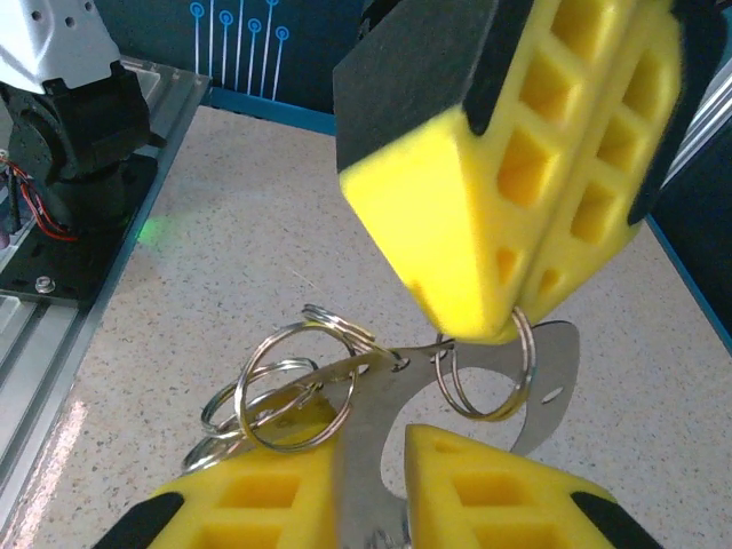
Which is more close to camera, the spot at [55, 85] or the spot at [264, 100]? Weighing the spot at [55, 85] against the spot at [264, 100] for camera distance, the nearer is the spot at [55, 85].
Does the spot at [44, 135] lie beyond 5 inches of the camera? Answer yes or no. yes
The spot at [44, 135] is how far from the spot at [190, 364]? Straight-line distance, the spot at [190, 364] to the spot at [44, 135]: 7.6 inches.
Say whether the spot at [184, 183] sits closer to the lens than the spot at [32, 98] does. Answer yes or no. no
